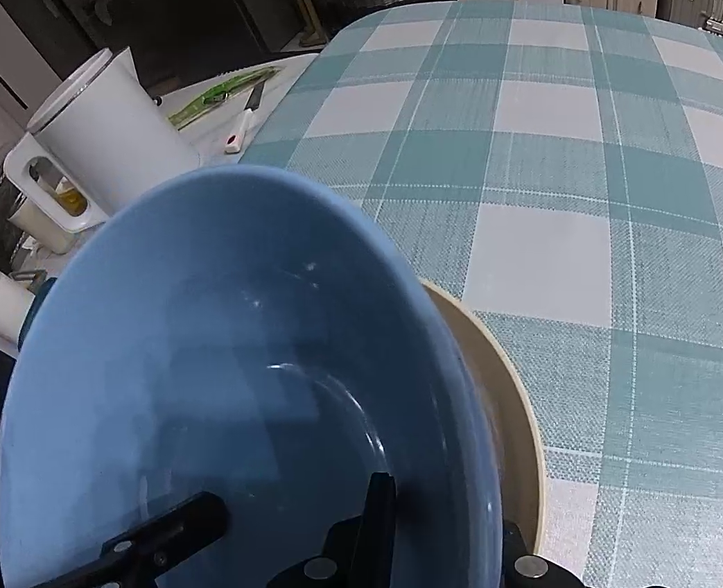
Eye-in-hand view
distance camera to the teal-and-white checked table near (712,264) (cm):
17.9
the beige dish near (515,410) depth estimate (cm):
13.0
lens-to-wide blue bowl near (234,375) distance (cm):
15.2
